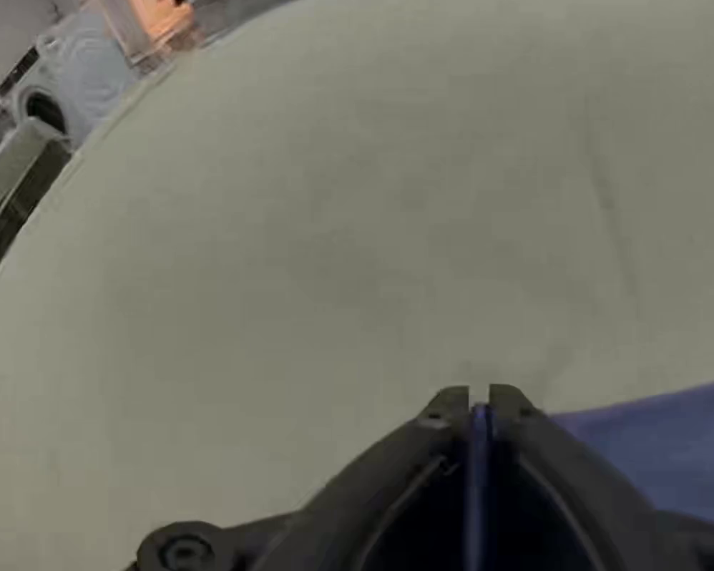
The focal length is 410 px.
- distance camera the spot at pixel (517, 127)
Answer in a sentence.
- The depth of the spot at pixel (517, 127) is 20.9 centimetres.
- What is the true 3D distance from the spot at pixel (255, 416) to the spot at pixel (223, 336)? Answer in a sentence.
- As the crow flies, the spot at pixel (255, 416) to the spot at pixel (223, 336) is 5.4 centimetres.
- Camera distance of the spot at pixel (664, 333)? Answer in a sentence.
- Seen from the camera, the spot at pixel (664, 333) lies at a depth of 11.7 centimetres.
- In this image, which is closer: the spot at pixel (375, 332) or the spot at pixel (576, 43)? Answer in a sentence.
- In the depth comparison of the spot at pixel (375, 332) and the spot at pixel (576, 43), the closer one is the spot at pixel (375, 332).
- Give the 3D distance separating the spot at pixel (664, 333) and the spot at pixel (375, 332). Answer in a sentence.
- Taking depth into account, the spot at pixel (664, 333) and the spot at pixel (375, 332) are 11.6 centimetres apart.
